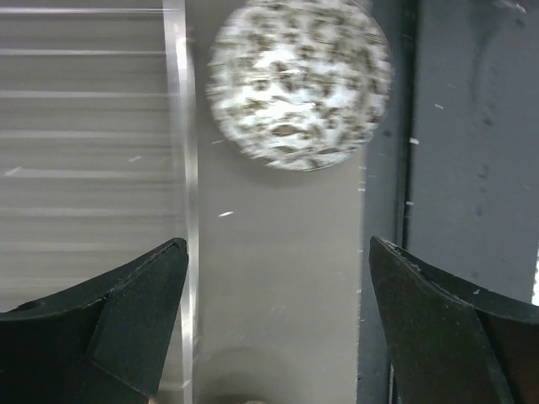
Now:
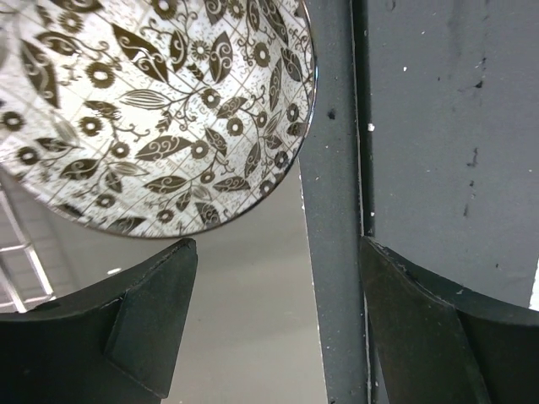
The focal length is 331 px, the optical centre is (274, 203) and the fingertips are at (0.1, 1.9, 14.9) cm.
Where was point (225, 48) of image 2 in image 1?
[336, 80]
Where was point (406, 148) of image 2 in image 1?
[437, 159]
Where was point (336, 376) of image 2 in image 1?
[366, 351]
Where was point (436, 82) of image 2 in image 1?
[458, 117]
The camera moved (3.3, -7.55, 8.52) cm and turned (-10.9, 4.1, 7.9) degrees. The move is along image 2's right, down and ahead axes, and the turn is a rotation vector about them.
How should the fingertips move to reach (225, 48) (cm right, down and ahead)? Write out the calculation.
Same point in image 1: (336, 80)
Lens distortion: small
Corrected for the turn = (336, 80) rotated by (10.9, -4.1, -7.9) degrees = (293, -3)
Parallax in x = 293 − 225 = 68 px
Pixels from centre = 293 − 274 = 19 px
Depth = (focal length × move right − pixels from centre × move ahead) ÷ parallax = (331 × 3.3 − 19 × 8.52) ÷ 68 = (1092.3 − 161.88) ÷ 68 = 930.42 ÷ 68 = 13.7 cm
Right of the camera = (x − centre x) × depth ÷ focal length = (225 − 274) × 13.7 ÷ 331 = -2.0 cm
Down from the camera = (y − centre y) × depth ÷ focal length = (48 − 203) × 13.7 ÷ 331 = -6.4 cm
Offset = (right, down, depth) − fingertips = (-2.0, -6.4, 13.7) − (0.1, 1.9, 14.9) = (-2.1, -8.3, -1.2) cm
Between the fingers? no
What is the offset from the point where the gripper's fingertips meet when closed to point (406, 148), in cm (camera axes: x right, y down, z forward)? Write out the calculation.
Same point in image 1: (437, 159)
Lens distortion: small
Corrected for the turn = (437, 159) rotated by (10.9, -4.1, -7.9) degrees = (404, 74)
Parallax in y = 74 − 148 = -74 px
Pixels from centre = 74 − 203 = -129 px
Depth = (focal length × move down − pixels from centre × move ahead) ÷ parallax = (331 × (-7.55) − (-129) × 8.52) ÷ (-74) = (-2499.05 − (-1099.08)) ÷ (-74) = -1399.97 ÷ (-74) = 18.9 cm
Right of the camera = (x − centre x) × depth ÷ focal length = (406 − 274) × 18.9 ÷ 331 = 7.5 cm
Down from the camera = (y − centre y) × depth ÷ focal length = (148 − 203) × 18.9 ÷ 331 = -3.1 cm
Offset = (right, down, depth) − fingertips = (7.5, -3.1, 18.9) − (0.1, 1.9, 14.9) = (7.4, -5.0, 4.0) cm
Between the fingers? no
